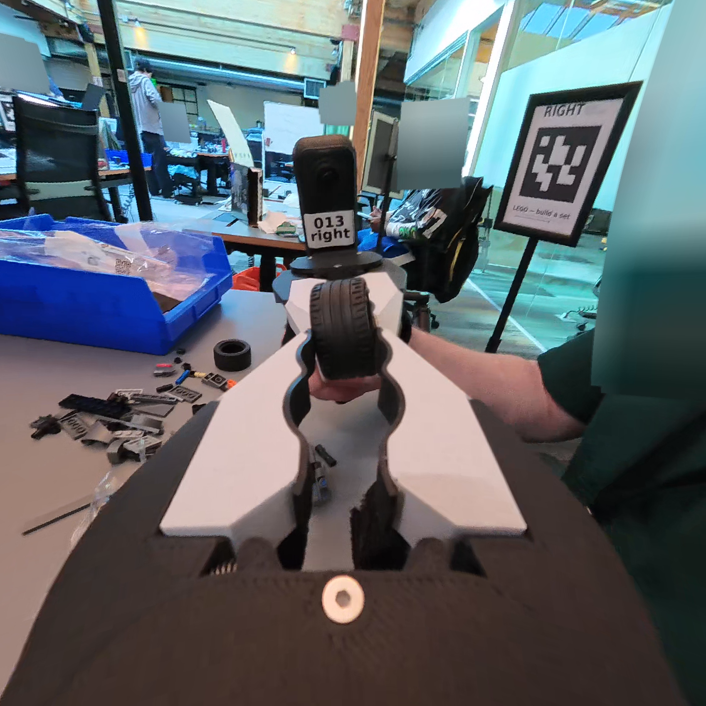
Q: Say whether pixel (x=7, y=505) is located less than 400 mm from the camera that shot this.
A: yes
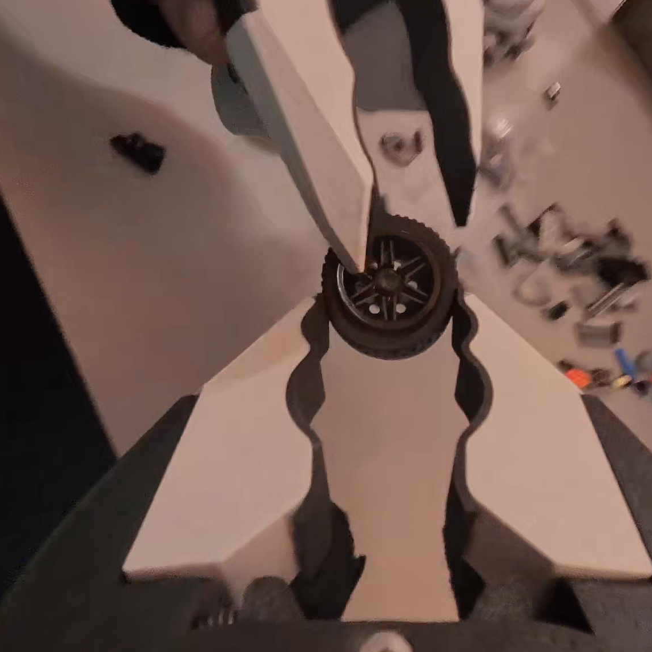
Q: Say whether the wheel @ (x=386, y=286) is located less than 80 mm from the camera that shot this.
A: no
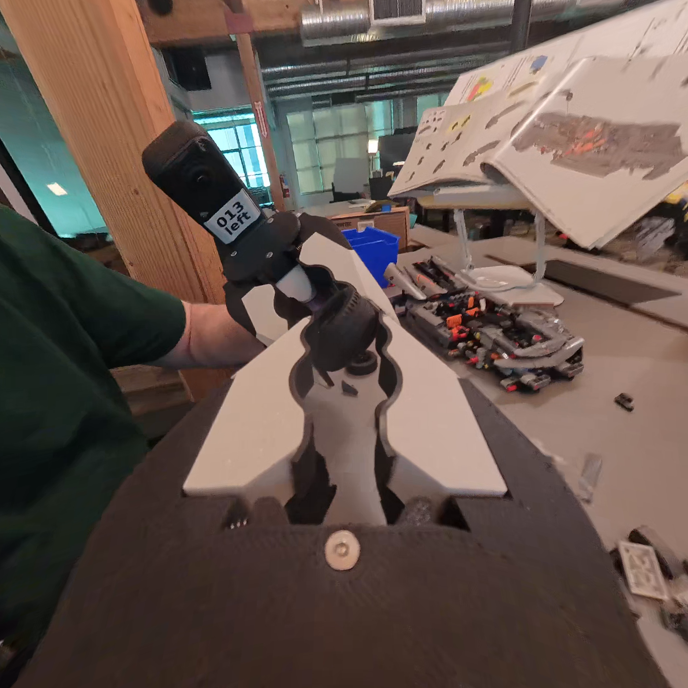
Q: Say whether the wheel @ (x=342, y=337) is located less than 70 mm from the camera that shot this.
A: no
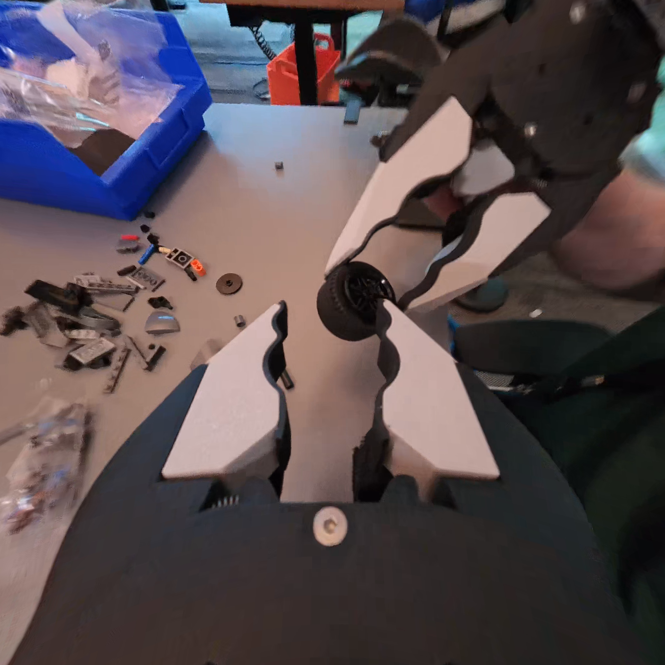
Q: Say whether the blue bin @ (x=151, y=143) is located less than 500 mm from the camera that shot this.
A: yes
